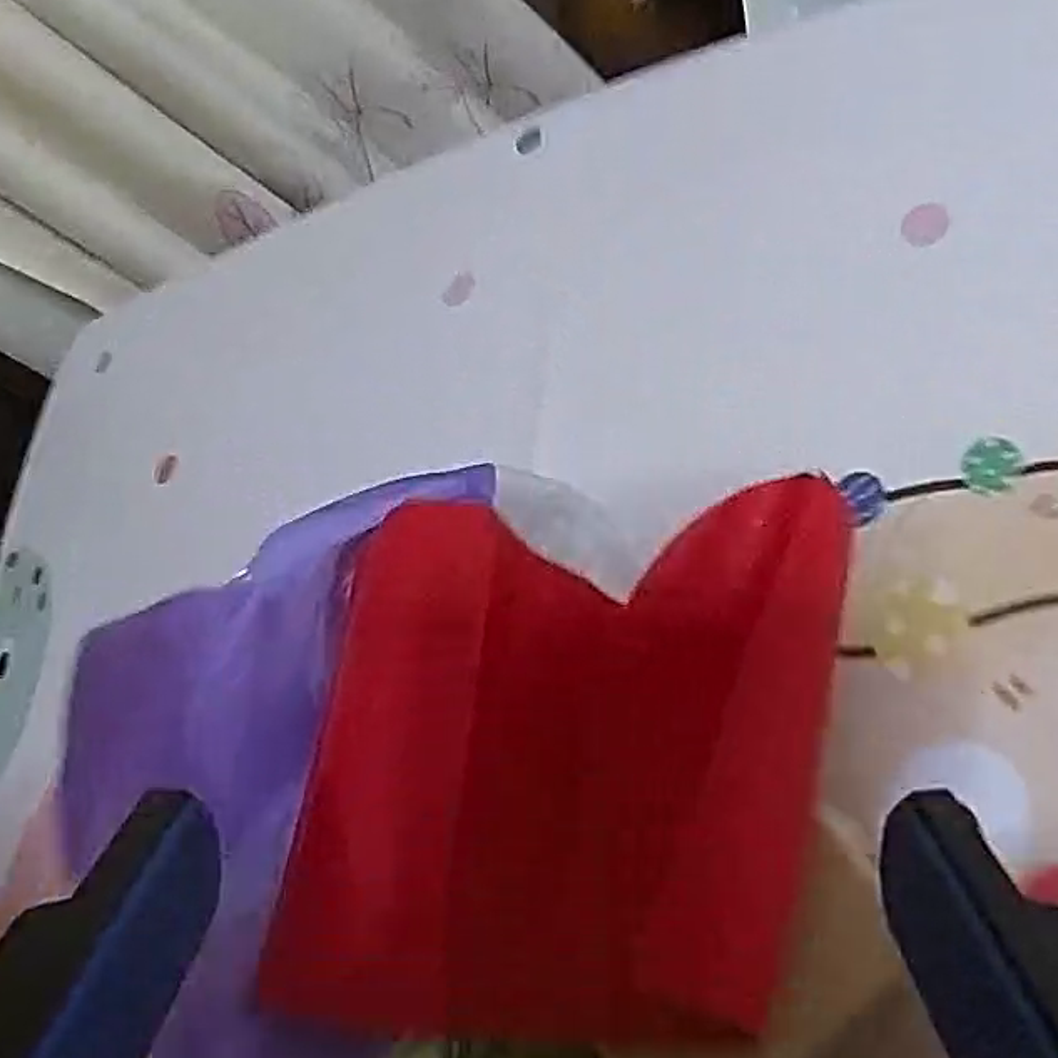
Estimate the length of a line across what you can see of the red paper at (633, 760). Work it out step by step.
True size ~ 9.0 cm
Endpoints: (326, 711), (812, 789)
Size in pixels = sqrt((812 - 326)**2 + (789 - 711)**2) = 492 px
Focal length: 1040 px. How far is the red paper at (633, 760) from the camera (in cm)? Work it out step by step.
Depth = focal length * true size / size in pixels = 1040 * 9.0 / 492 = 19.0 cm
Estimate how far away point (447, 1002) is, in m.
0.17
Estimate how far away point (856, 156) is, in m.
0.28
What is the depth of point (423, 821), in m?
0.18
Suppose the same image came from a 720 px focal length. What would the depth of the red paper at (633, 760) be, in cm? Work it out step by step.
Depth = focal length * true size / size in pixels = 720 * 9.0 / 492 = 13.2 cm
